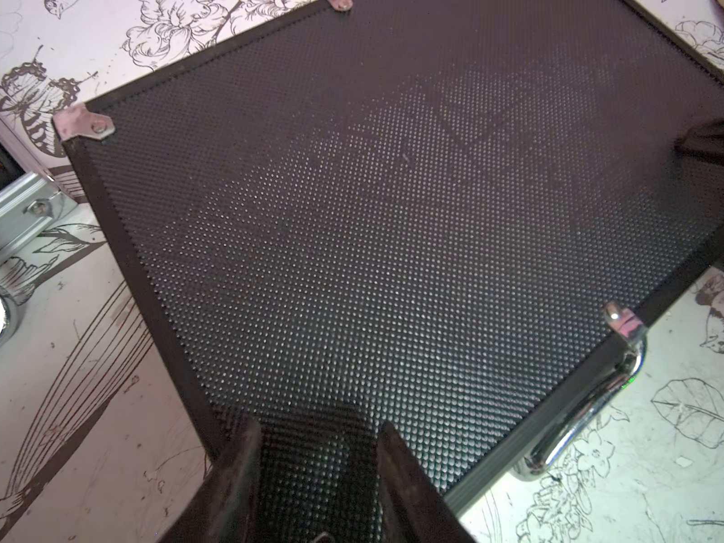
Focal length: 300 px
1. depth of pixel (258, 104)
approximately 132 millimeters
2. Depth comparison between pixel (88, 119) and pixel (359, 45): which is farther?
pixel (359, 45)
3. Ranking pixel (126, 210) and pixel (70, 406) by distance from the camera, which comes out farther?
pixel (70, 406)
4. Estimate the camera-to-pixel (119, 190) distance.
approximately 108 millimeters
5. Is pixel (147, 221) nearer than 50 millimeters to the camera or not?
no
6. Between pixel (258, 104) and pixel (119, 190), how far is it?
approximately 68 millimeters
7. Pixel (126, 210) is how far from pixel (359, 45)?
approximately 131 millimeters
